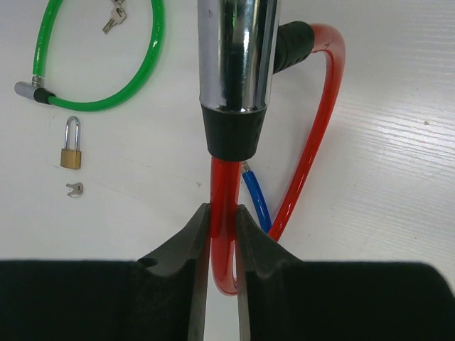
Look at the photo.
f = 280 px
What depth would a depth sensor at the camera report for the small silver key at 119,15?
Answer: 334 mm
Tell me how much farther the gripper must advance to line up with the padlock at 72,156.
Answer: 183 mm
State whether the small silver key at 119,15 appears left or right of the gripper.
Answer: left
lateral offset of the padlock at 72,156 from the gripper fingers?
Answer: left by 215 mm
